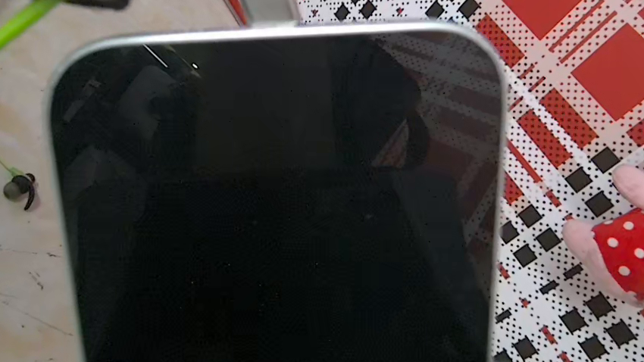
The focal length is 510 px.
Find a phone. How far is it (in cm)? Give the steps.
Pixel: (279, 164)
Edges: (77, 305), (491, 305)
Apparent size = 491 − 77 = 414 px
Real size ≈ 6.7 cm
Distance = focal length × real size / apparent size = 510 × 6.7 / 414 = 8.3 cm
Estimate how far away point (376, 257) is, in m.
0.08
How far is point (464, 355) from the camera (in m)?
0.09
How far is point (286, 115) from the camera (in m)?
0.08
